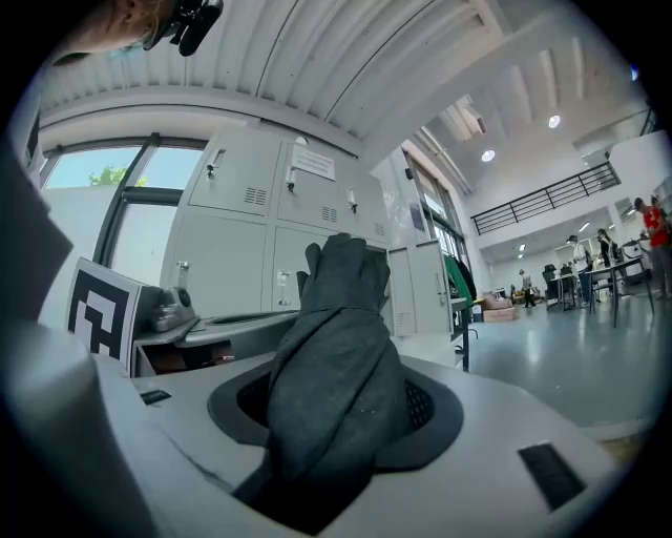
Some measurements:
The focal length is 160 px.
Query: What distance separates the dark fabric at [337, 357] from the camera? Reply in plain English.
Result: 6.7 centimetres.
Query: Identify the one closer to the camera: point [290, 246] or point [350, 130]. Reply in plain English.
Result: Point [290, 246] is in front.
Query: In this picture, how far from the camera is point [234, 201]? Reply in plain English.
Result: I'd estimate 42.6 centimetres.
